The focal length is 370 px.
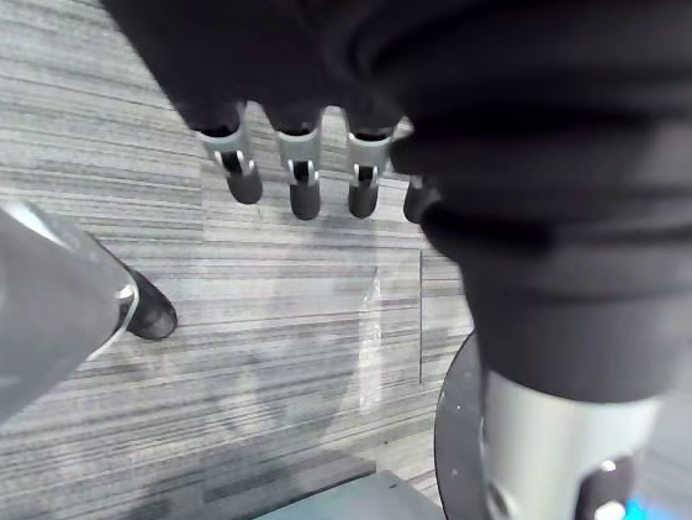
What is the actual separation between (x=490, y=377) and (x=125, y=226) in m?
0.583

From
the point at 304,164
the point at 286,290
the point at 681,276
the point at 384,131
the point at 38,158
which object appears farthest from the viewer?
the point at 286,290

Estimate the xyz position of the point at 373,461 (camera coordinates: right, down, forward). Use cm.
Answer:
(5.7, 42.0, 77.8)

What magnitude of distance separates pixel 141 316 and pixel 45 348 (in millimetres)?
384

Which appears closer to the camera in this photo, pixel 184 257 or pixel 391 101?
pixel 391 101

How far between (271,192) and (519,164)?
24.81 inches

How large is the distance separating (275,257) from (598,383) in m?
0.622

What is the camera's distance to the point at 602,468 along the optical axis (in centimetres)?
6.3

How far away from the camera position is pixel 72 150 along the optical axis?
1.648 feet

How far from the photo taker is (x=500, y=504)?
3.10 inches

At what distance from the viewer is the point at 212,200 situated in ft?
1.971

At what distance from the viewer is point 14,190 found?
1.543 feet

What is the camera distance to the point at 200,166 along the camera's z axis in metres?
0.590

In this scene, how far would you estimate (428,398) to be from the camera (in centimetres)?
85.8

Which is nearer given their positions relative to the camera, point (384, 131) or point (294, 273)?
point (384, 131)

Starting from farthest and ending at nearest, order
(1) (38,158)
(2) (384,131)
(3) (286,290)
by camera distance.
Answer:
(3) (286,290) → (1) (38,158) → (2) (384,131)

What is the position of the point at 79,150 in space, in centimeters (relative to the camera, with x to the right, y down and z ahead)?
(-35.9, -14.8, 50.7)

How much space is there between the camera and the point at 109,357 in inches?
20.74

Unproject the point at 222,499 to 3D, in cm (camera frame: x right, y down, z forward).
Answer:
(-20.3, 39.4, 61.5)

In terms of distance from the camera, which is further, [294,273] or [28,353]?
[294,273]

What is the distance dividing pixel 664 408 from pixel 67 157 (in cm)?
76.8

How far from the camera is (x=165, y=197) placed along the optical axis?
563mm

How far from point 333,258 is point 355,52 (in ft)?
2.149
